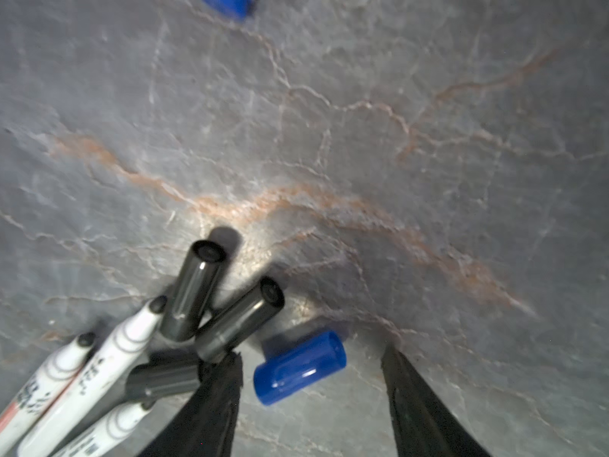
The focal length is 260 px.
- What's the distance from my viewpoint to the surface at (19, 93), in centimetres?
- 8.9cm
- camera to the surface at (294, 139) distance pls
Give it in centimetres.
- 7.9cm
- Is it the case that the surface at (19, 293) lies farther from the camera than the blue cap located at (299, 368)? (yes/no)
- yes
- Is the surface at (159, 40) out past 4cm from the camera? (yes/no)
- yes
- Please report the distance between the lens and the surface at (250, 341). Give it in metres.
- 0.106m
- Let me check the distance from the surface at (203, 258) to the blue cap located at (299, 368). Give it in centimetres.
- 5.0cm
